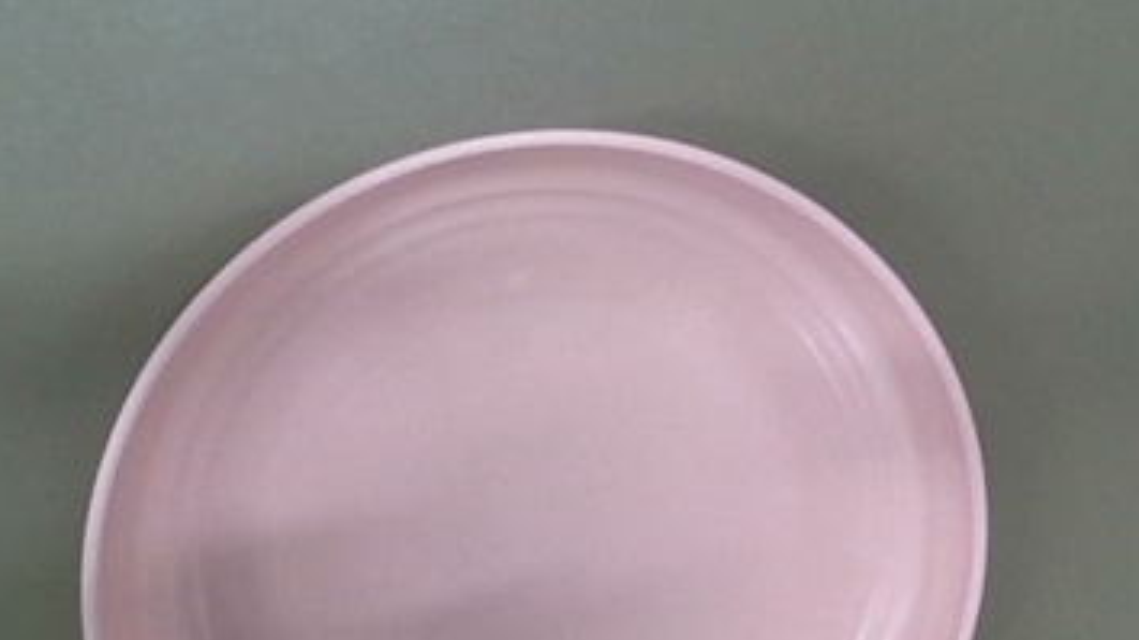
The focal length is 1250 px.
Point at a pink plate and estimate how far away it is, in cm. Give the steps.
Position in the image: (538, 506)
Opposite edges: (85, 559), (982, 559)
Span in pixels = 982 − 85 = 897 px
Physical span ≈ 19.7 cm
Depth = focal length × physical span / span in pixels = 1250 × 19.7 / 897 = 27.5 cm
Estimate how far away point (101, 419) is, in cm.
27.1
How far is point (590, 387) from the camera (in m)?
0.286
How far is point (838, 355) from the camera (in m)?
0.285
